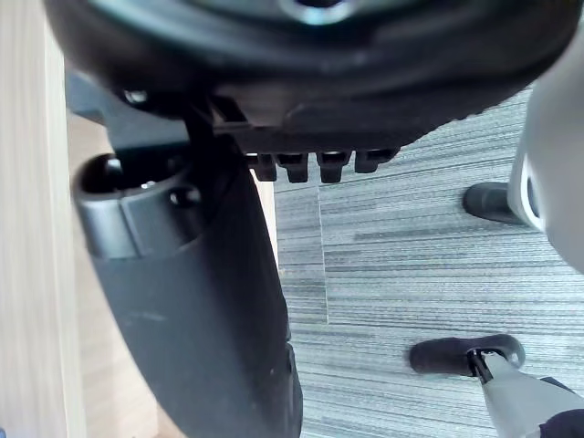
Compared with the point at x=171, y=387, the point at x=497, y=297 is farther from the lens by 17.7 inches.
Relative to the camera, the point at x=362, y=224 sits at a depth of 24.1 inches.
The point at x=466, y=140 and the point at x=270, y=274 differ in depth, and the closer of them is the point at x=270, y=274.
